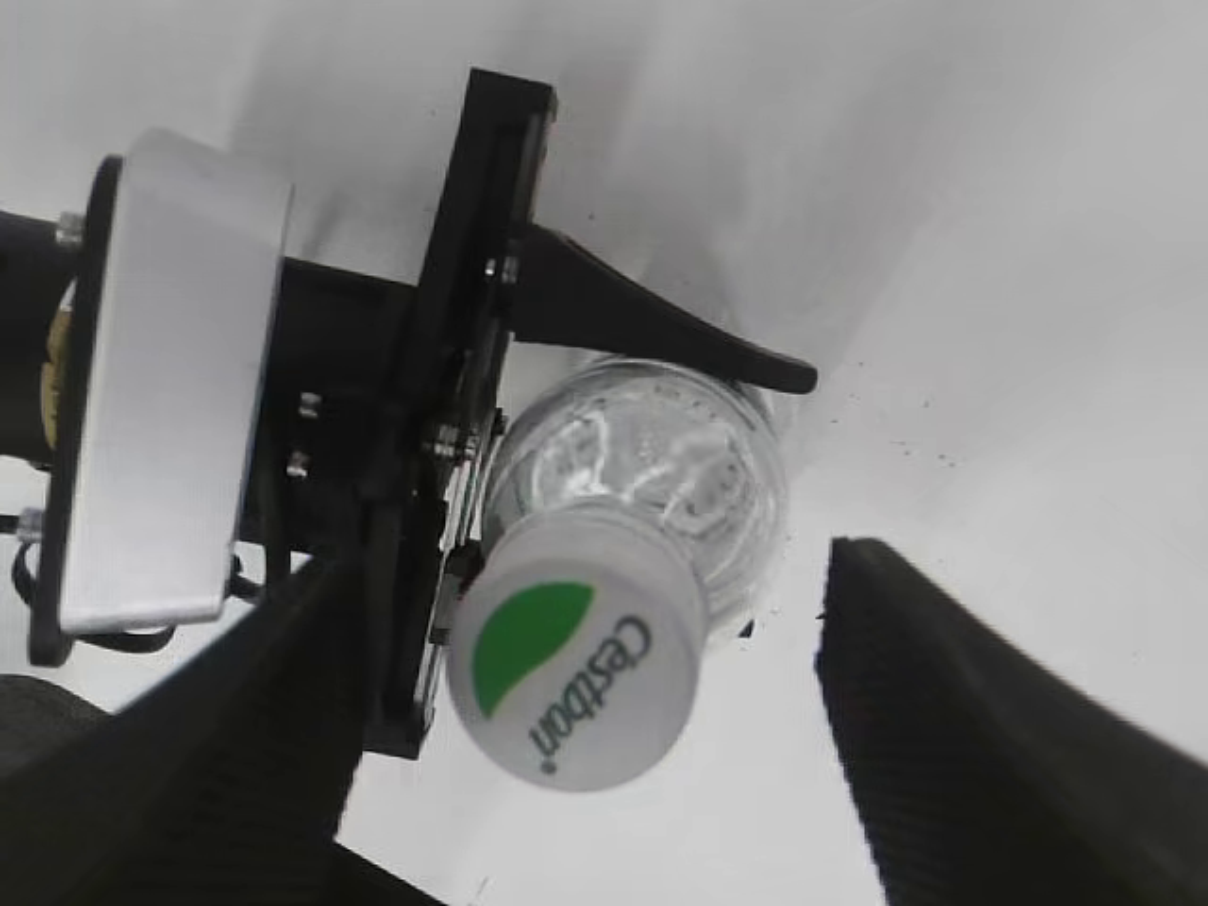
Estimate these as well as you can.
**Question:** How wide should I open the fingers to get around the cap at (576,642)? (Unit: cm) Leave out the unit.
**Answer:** 3.0

